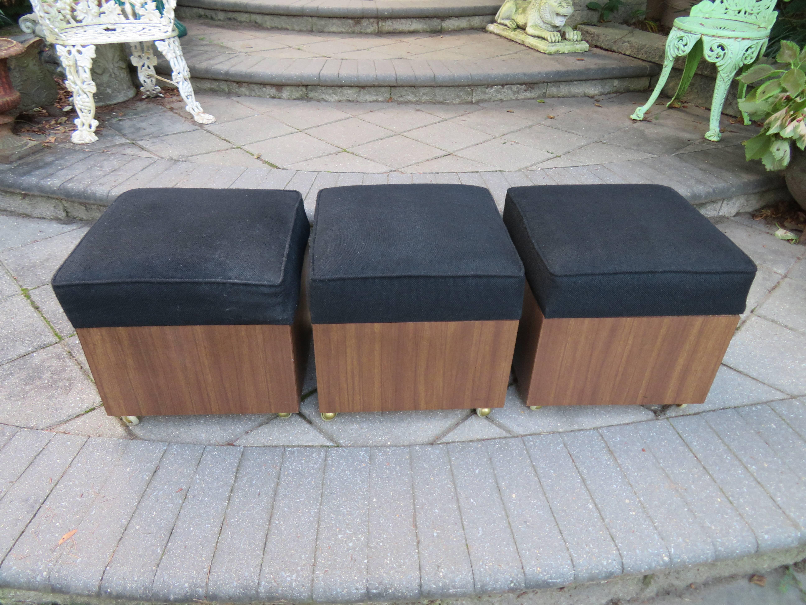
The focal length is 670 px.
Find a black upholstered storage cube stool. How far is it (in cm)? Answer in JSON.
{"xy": [193, 300], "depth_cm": 123.9}
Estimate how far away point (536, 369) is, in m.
1.38
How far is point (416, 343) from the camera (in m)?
1.32
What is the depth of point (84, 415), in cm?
143.1
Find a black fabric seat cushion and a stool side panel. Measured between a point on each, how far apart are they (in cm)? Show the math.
Black fabric seat cushion: pixel (625, 252), depth: about 129.4 cm
Stool side panel: pixel (193, 369), depth: about 132.9 cm
Offset in the image plane: about 86.9 cm
Depth offset = 132.9 - 129.4 = 3.5 cm
Total distance = sqrt(offset in the image plane^2 + depth offset^2) = sqrt(86.9^2 + 3.5^2) = 87.0 cm
